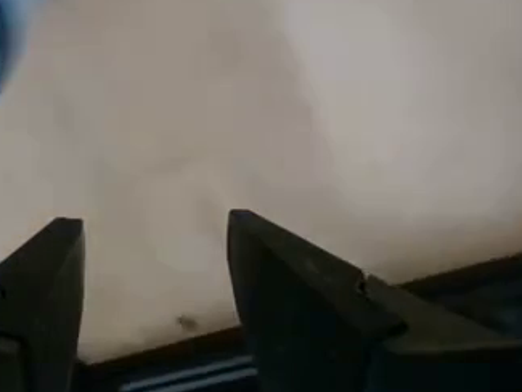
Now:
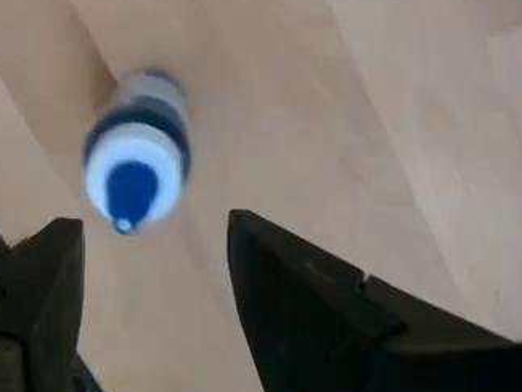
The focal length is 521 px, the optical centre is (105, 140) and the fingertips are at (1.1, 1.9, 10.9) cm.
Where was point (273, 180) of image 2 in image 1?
[140, 38]
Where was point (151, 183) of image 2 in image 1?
out of view
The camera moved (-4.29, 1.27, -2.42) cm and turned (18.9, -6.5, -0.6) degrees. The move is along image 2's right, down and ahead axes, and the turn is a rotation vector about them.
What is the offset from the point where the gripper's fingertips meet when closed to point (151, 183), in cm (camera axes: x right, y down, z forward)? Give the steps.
In image 1: out of view, so can't triangulate
Depth ≈ 13.8 cm
Right of the camera = (x − centre x) × depth ÷ focal length = (151 − 105) × 13.8 ÷ 521 = 1.2 cm
Down from the camera = (y − centre y) × depth ÷ focal length = (183 − 140) × 13.8 ÷ 521 = 1.1 cm
From the fingertips = (right, down, depth) − fingertips = (1.2, 1.1, 13.8) − (1.1, 1.9, 10.9) = (0.1, -0.8, 2.9) cm
Between the fingers? no
